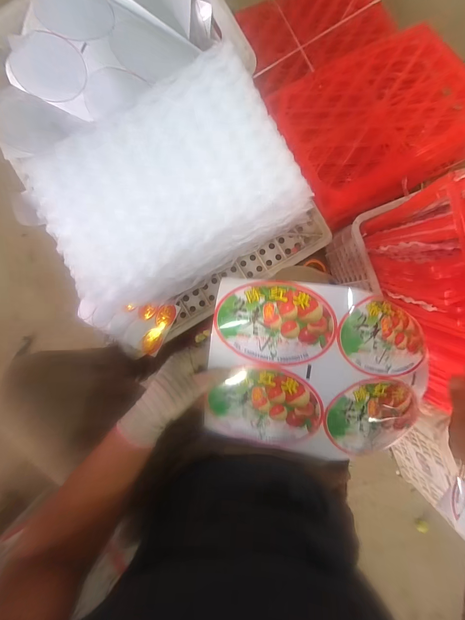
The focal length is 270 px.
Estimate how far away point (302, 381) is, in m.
0.364
